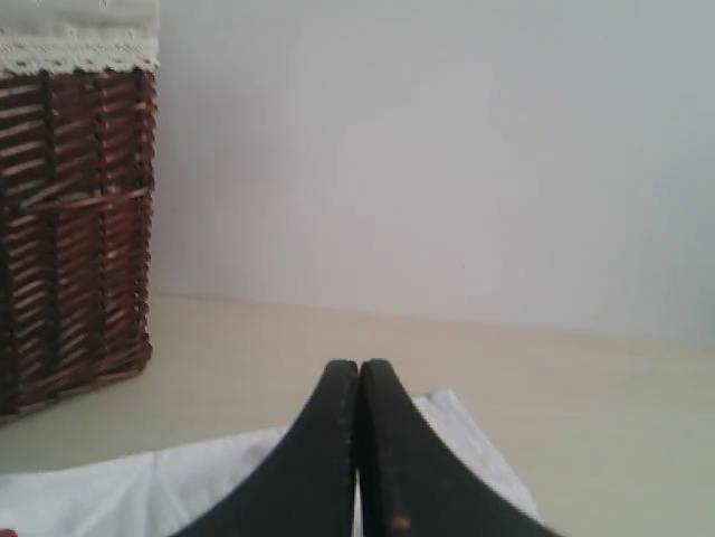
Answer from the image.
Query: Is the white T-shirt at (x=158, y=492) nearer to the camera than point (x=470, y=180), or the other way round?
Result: the white T-shirt at (x=158, y=492)
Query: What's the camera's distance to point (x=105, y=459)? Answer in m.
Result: 0.448 m
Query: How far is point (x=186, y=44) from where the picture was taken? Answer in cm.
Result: 55.4 cm
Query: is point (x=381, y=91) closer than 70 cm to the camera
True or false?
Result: true
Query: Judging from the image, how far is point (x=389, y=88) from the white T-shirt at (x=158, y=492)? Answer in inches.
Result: 16.6 in
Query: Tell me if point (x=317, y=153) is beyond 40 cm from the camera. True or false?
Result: true
